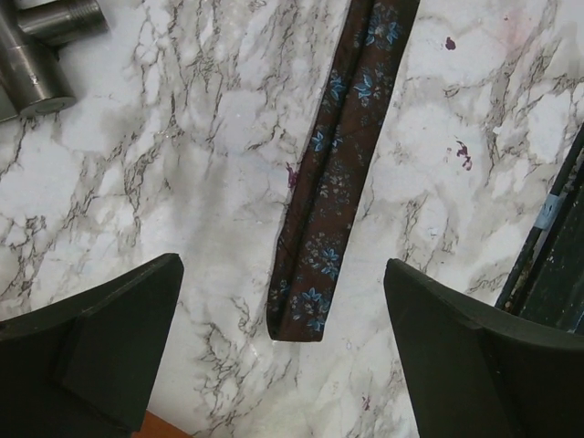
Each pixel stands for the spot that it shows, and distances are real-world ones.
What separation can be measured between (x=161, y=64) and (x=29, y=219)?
129 millimetres

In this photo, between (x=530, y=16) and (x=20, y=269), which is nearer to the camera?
(x=20, y=269)

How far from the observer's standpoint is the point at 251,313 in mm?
266

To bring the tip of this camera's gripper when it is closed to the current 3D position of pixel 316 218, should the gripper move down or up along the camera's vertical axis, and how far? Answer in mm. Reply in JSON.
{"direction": "up", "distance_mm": 22}

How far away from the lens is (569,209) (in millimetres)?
311

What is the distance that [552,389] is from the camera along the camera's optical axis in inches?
2.12

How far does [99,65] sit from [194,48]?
5.8 cm

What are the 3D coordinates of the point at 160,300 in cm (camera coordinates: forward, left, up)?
(12.9, 4.9, -2.8)

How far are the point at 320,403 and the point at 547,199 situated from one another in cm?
25.8

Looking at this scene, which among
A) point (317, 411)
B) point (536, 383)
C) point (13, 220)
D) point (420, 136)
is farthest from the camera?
point (317, 411)

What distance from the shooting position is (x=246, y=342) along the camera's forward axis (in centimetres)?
26.9

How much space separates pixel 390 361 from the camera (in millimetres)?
298

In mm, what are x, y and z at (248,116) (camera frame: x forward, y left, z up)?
(240, 31, 72)

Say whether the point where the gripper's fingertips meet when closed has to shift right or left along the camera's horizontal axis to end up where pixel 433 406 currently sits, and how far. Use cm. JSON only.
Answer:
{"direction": "right", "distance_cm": 4.4}

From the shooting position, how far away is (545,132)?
11.40 inches

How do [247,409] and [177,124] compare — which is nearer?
[177,124]

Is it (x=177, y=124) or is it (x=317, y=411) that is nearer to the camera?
(x=177, y=124)

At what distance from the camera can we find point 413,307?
11.2 cm

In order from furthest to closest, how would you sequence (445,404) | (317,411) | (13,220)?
(317,411), (13,220), (445,404)

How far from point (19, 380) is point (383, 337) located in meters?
0.268

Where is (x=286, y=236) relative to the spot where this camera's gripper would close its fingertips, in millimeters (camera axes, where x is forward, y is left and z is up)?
(107, -1, 9)

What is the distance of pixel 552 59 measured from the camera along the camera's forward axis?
10.99 inches

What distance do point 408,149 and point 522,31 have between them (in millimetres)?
127

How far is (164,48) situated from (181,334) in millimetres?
193

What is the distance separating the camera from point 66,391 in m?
0.077

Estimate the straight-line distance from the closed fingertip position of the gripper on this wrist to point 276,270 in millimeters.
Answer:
110

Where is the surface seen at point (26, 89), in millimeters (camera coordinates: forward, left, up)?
(189, 143, 71)
